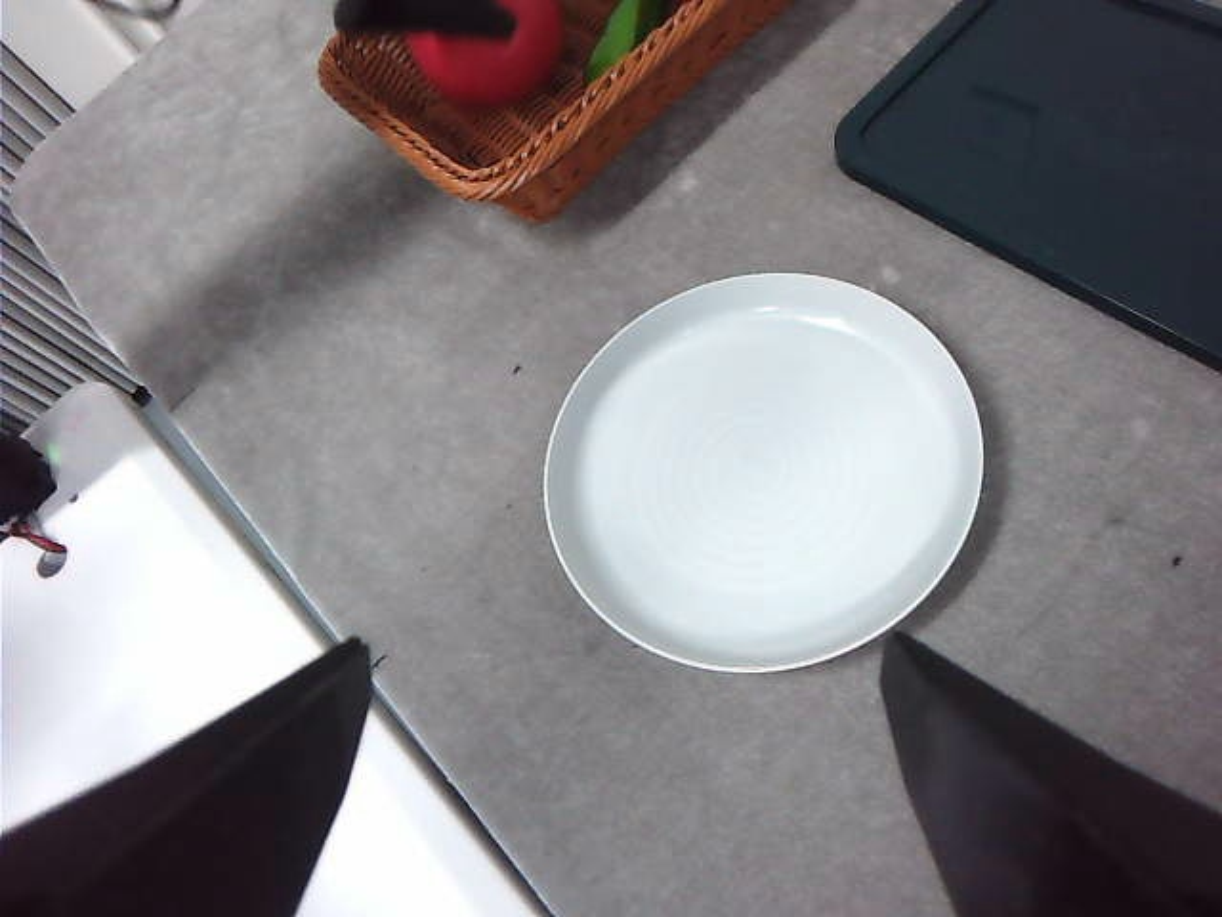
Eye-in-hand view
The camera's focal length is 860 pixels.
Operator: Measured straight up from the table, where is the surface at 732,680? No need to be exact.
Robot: It's 0 centimetres up.
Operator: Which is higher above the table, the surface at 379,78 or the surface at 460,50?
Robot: The surface at 460,50 is higher.
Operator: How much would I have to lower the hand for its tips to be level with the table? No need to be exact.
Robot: The drop is 23 centimetres.
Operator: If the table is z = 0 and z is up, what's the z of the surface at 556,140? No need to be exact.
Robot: It's 6 centimetres up.
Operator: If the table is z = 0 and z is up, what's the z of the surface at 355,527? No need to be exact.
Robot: It's 0 centimetres up.
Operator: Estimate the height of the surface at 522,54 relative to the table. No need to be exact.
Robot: Its height is 5 centimetres.
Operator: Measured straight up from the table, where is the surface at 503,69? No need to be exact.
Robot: It's 5 centimetres up.
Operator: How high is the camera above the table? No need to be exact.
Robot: It's 35 centimetres up.
